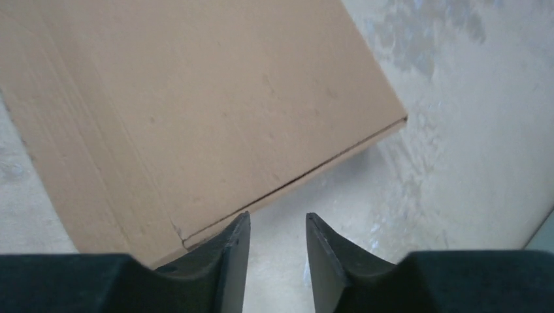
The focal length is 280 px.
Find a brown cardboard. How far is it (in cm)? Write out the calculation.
Position in the image: (187, 102)
Endpoints: (20, 132), (391, 132)
Span in the image = 391 - 20 = 371 px
True span: about 24.1 cm
Distance = focal length * true span / span in the image = 280 * 24.1 / 371 = 18.2 cm
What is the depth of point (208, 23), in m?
0.196
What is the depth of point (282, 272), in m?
0.240
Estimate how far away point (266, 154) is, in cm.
18.8
